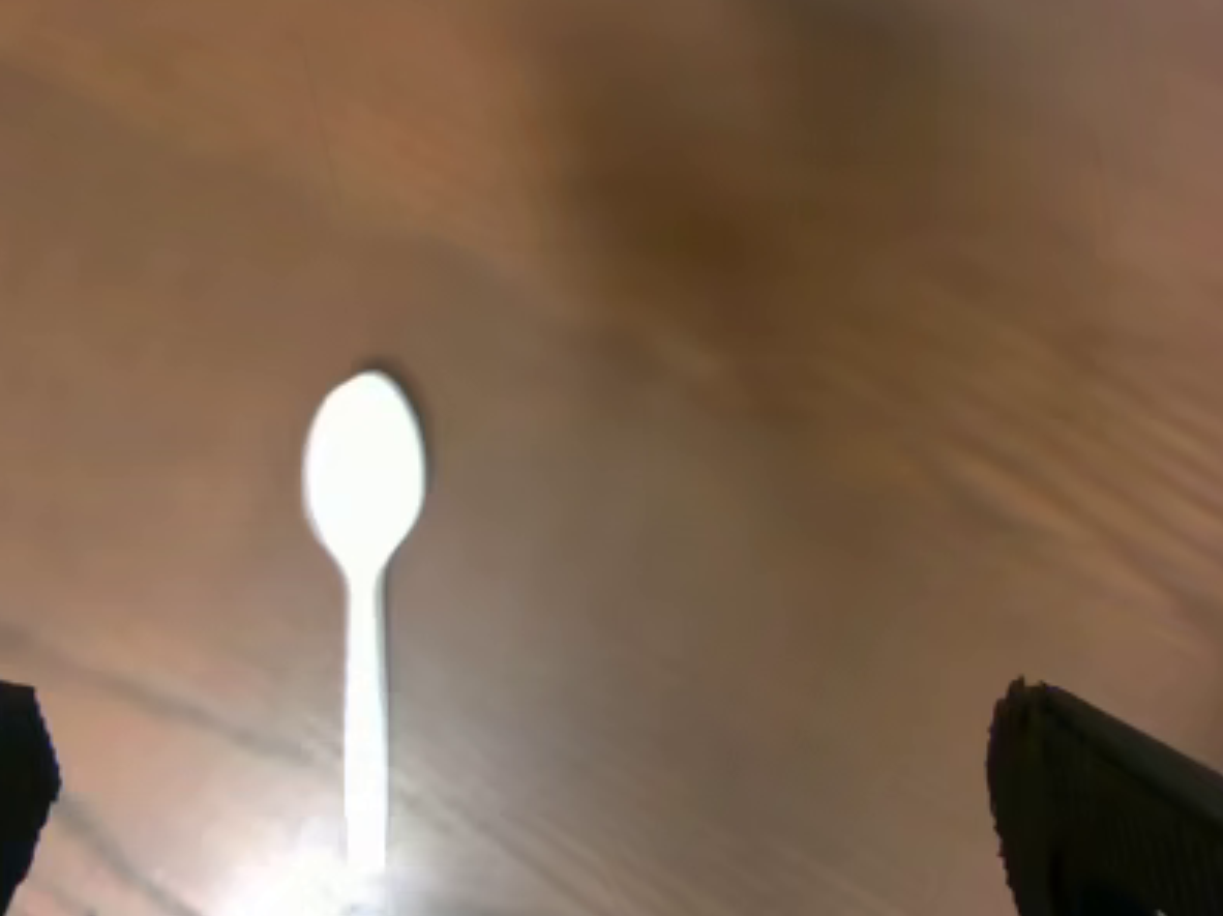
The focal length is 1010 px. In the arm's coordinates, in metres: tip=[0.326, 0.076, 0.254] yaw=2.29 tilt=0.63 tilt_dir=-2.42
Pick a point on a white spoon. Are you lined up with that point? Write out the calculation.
White spoon: at (364, 439)
Going straight down, the gripper lands at: (507, 610)
Gap right in the picture ~ -0.050 m
Gap up in the picture ~ 0.058 m
Picture right, in the arm's axes = (cos(yaw), sin(yaw)) = (cos(2.29), sin(2.29)) = (-0.659, 0.752)
Picture up, in the arm's axes = (-sin(yaw), cos(yaw)) = (-0.752, -0.659)
Move = gap right * picture right + gap up * picture up = -0.050 * (-0.659, 0.752) + 0.058 * (-0.752, -0.659) = (-0.011, -0.076) m
Target = tip + move = (0.326, 0.076) + (-0.011, -0.076) = (0.315, 0.000) m
Distance to move = sqrt((-0.011)**2 + (-0.076)**2) = 0.077 m
Lined up (within 0.02 m)? 0.077 >= 0.02, so no
